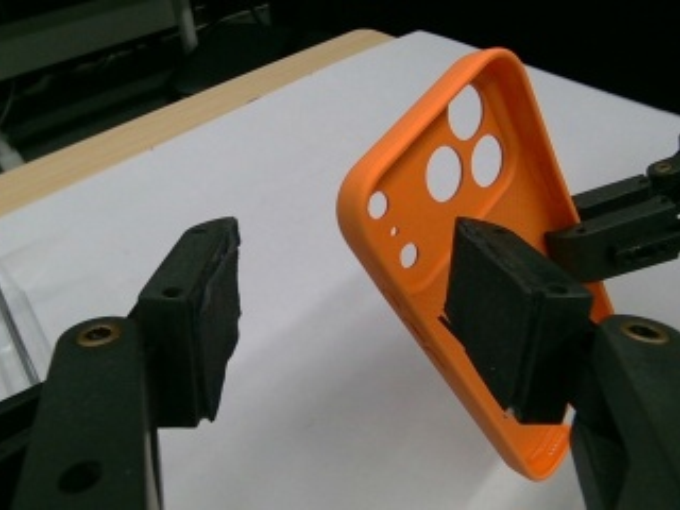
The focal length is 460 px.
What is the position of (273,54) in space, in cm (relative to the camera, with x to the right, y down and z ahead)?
(-15.2, -45.4, 102.8)

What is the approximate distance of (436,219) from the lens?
141 mm

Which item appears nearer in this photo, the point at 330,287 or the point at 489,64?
the point at 489,64

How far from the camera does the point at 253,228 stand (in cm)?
34.7

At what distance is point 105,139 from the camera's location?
0.466m

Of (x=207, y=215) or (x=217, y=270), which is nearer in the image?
(x=217, y=270)

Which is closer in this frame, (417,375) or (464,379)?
(464,379)

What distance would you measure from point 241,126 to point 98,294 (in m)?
0.222

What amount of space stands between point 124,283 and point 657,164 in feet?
0.986

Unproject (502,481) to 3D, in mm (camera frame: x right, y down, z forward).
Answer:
(79, 110, 227)

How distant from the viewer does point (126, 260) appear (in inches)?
12.67

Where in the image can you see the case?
(460, 213)

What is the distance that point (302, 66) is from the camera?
580 millimetres

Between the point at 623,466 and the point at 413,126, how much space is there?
0.282 ft

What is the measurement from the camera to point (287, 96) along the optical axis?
0.489 metres

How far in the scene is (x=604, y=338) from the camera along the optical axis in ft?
0.238

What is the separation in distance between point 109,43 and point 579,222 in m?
1.788

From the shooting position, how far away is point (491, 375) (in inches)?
3.49
